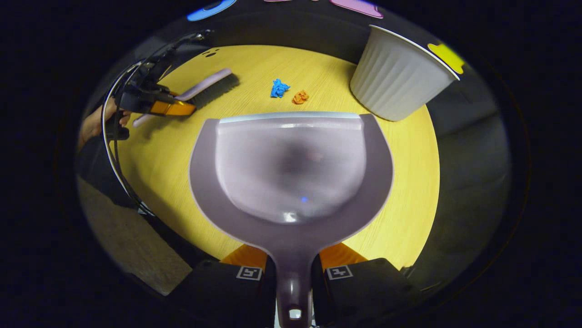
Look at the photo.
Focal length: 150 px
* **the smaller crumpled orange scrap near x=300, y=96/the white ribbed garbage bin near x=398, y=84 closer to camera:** The white ribbed garbage bin.
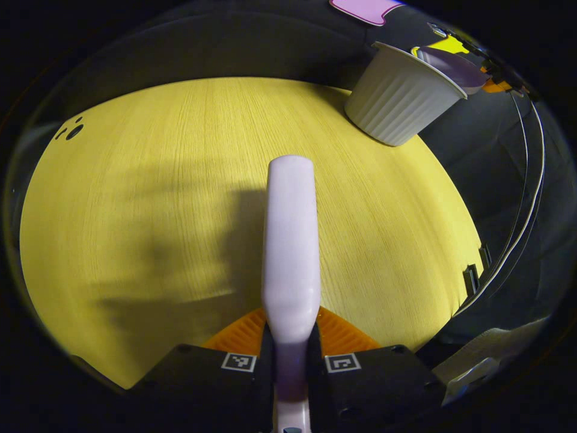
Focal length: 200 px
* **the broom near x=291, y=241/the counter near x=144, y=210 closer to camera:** The broom.
